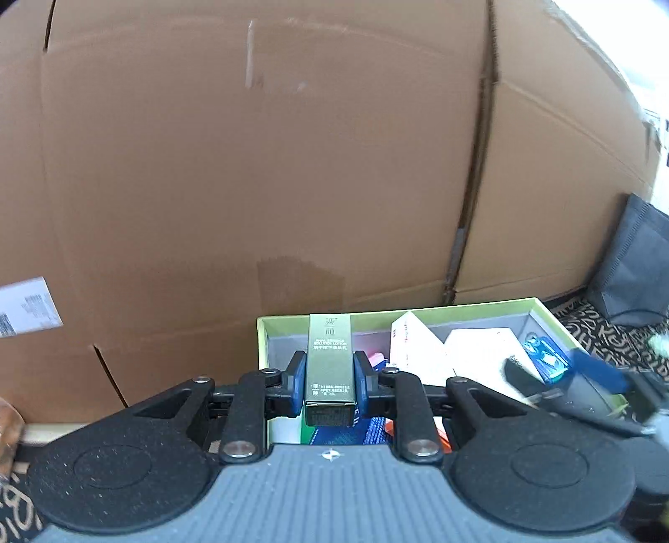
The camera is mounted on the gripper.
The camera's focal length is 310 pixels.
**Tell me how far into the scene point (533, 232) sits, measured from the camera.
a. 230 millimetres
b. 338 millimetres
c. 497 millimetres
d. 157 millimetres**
b. 338 millimetres

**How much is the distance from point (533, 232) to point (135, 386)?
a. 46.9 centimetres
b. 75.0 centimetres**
a. 46.9 centimetres

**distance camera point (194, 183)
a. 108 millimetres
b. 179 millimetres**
b. 179 millimetres

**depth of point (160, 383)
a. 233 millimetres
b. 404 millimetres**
a. 233 millimetres

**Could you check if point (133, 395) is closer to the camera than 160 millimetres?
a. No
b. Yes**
a. No

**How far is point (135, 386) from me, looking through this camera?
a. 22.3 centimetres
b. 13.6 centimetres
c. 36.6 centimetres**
a. 22.3 centimetres

